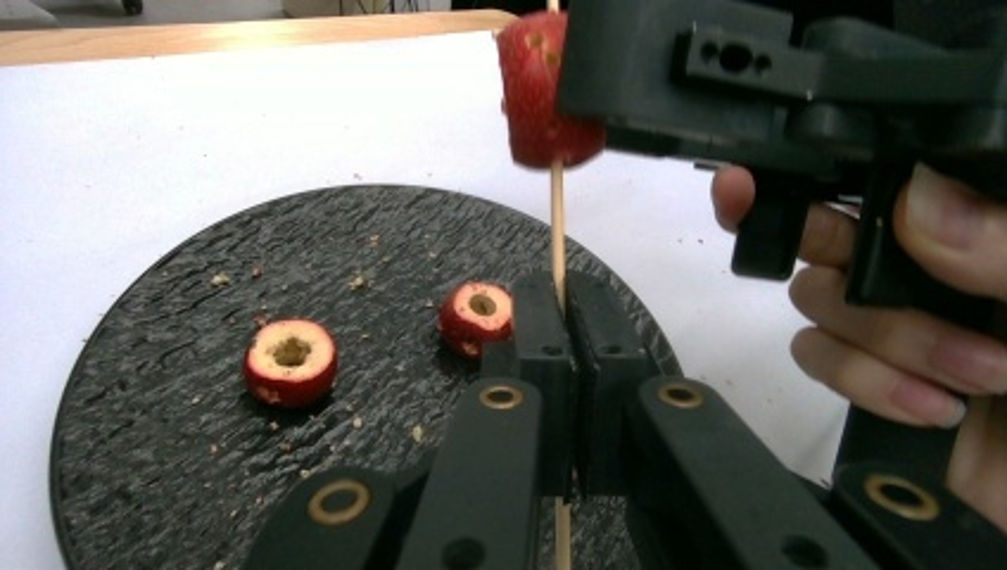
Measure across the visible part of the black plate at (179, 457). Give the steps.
Actual span ≈ 20.0 cm
Edge pixels: (54, 496), (529, 217)
Span in the image = √((529 − 54)² + (496 − 217)²) = 551 px
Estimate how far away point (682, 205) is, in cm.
34.6
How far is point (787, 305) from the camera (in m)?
0.293
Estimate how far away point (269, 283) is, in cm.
20.3
